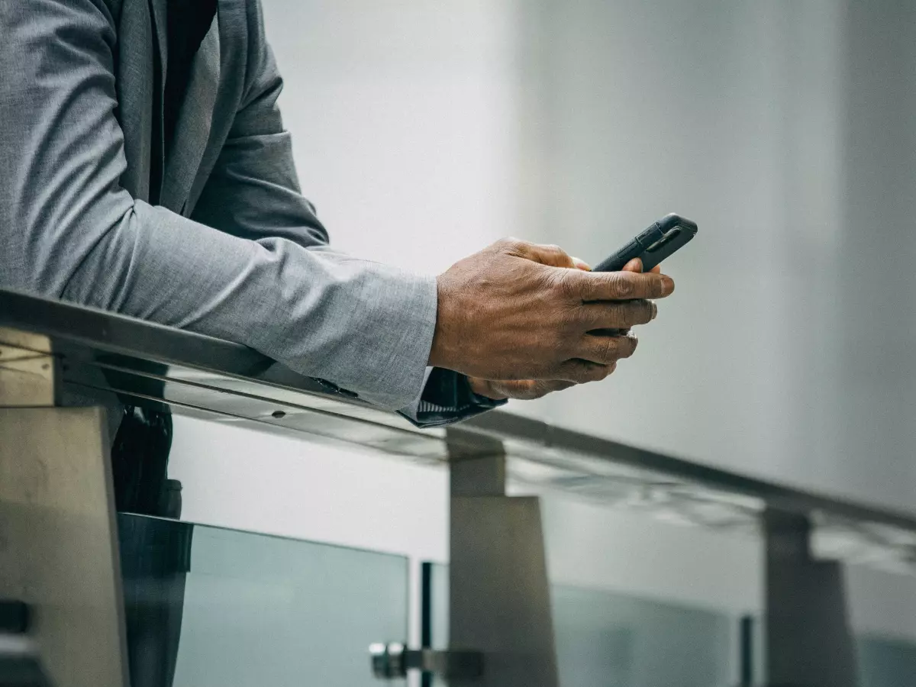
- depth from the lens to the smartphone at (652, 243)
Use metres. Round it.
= 0.97
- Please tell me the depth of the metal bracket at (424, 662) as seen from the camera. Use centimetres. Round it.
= 104
